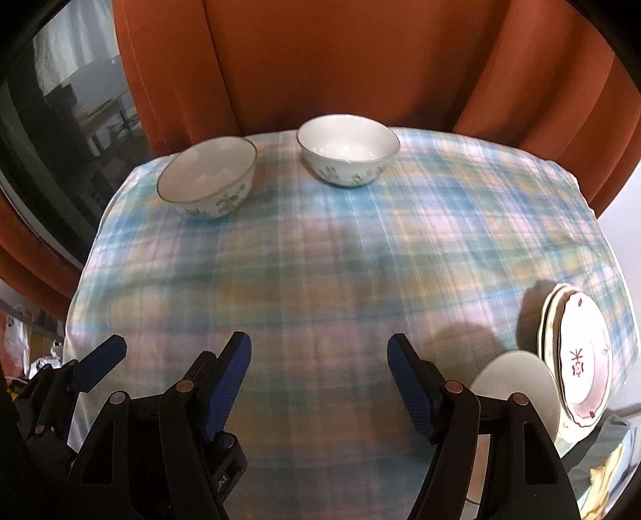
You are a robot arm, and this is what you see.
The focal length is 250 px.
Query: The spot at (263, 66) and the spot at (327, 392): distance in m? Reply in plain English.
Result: A string stretched from the spot at (263, 66) to the spot at (327, 392) would measure 0.439 m.
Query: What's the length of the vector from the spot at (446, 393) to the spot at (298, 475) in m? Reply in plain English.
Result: Measured point to point, the spot at (446, 393) and the spot at (298, 475) are 0.172 m apart.
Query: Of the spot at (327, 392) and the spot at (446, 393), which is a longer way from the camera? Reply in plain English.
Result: Between the spot at (327, 392) and the spot at (446, 393), the more distant from the lens is the spot at (327, 392).
